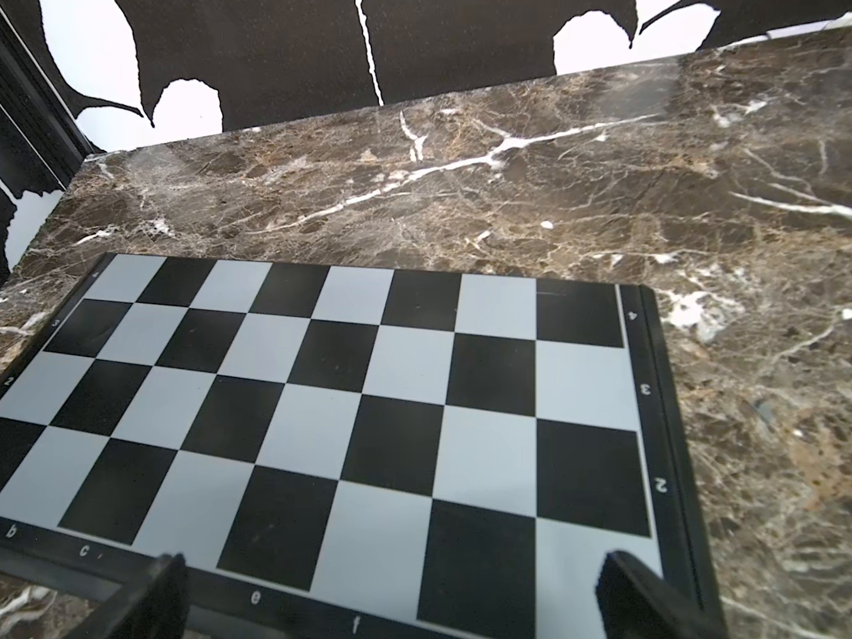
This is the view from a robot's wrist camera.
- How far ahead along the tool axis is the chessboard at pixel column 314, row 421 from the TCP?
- 63 mm.
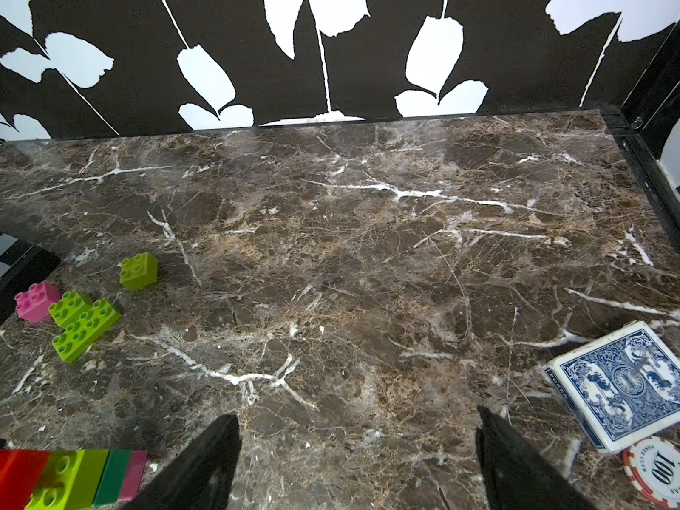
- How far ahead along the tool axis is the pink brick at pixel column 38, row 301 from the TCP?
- 213 mm.
